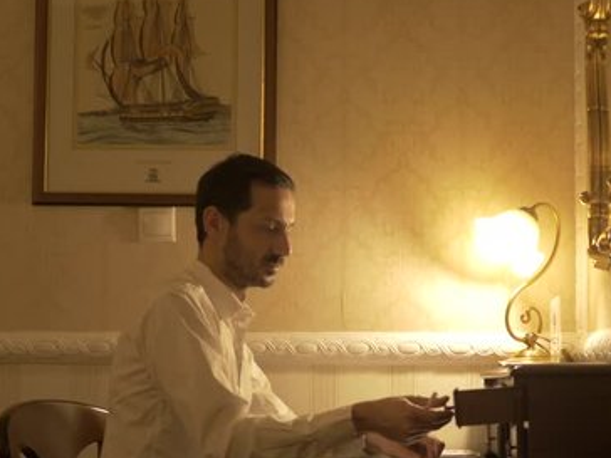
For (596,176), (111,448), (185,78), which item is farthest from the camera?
(185,78)

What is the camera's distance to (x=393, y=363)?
12.2ft

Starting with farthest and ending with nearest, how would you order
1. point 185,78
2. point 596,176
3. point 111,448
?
point 185,78 → point 596,176 → point 111,448

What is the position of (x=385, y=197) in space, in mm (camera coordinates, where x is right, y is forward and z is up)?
(244, 3774, 98)

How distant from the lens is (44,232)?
3807 mm

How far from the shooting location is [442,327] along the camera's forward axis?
3726mm

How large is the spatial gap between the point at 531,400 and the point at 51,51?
194cm

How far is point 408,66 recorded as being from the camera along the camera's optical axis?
12.5 feet

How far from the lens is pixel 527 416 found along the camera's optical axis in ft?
8.93

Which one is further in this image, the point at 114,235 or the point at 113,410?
the point at 114,235

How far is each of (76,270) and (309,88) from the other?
906 mm

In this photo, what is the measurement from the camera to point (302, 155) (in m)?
3.80

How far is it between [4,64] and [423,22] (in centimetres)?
130

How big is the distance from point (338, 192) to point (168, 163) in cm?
53

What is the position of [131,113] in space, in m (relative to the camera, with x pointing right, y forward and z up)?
(-0.53, 3.84, 0.36)

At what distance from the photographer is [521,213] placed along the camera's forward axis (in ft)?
11.6

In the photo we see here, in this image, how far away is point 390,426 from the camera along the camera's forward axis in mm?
2227

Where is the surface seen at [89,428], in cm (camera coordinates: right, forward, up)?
(-49, 283, -46)

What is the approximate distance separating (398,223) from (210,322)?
144cm

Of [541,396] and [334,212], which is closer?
[541,396]

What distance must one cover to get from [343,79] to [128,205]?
30.1 inches

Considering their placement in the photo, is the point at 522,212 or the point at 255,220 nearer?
the point at 255,220

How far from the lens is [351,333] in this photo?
372 cm
